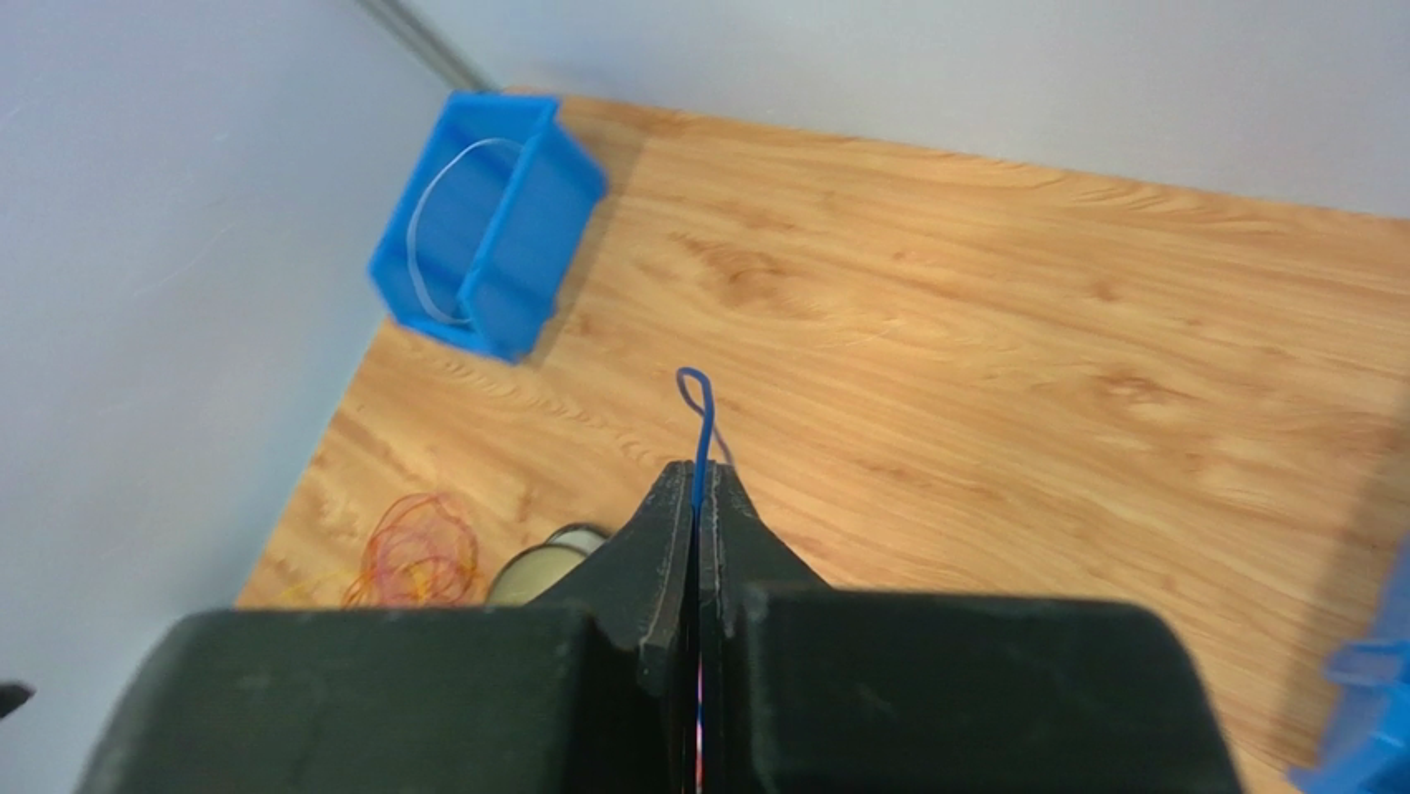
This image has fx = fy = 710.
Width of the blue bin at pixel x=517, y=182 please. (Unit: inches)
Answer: Approximately 7.0 in
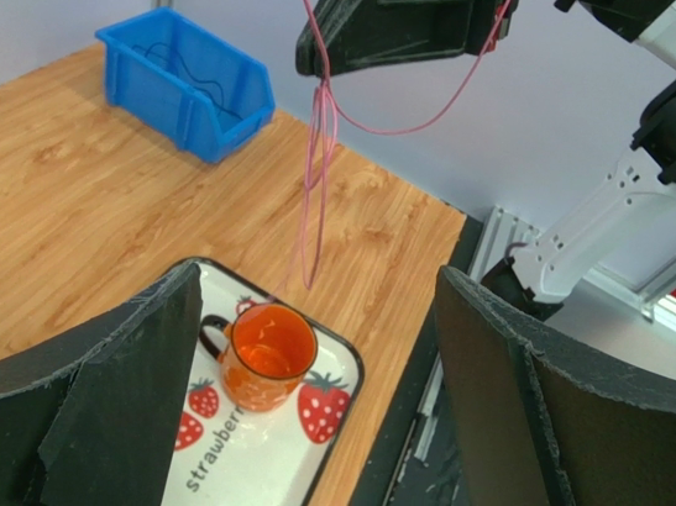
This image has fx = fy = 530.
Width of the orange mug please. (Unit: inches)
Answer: Approximately 4.0 in
